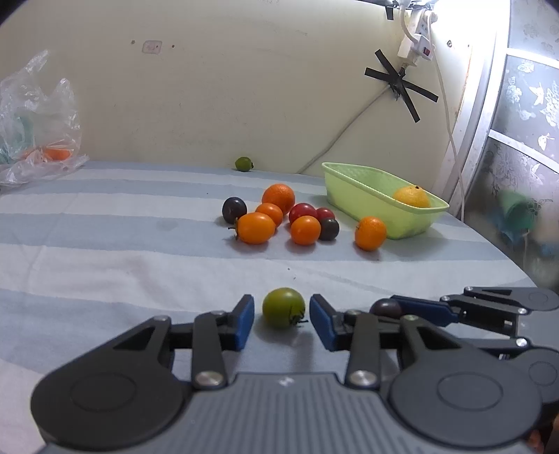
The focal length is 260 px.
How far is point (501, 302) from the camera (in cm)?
13.6
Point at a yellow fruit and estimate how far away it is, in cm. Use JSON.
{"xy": [414, 196], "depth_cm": 34.0}
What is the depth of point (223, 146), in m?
0.456
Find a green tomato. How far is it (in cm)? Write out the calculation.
Position in the image: (284, 305)
Opposite edges: (262, 312), (305, 303)
Span in pixels = sqrt((305 - 262)**2 + (312 - 303)**2) = 44 px
Real span ~ 2.6 cm
Depth = focal length * real span / span in pixels = 260 * 2.6 / 44 = 15.4 cm
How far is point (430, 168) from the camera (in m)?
0.629
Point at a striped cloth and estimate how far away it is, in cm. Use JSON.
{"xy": [107, 246], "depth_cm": 18.6}
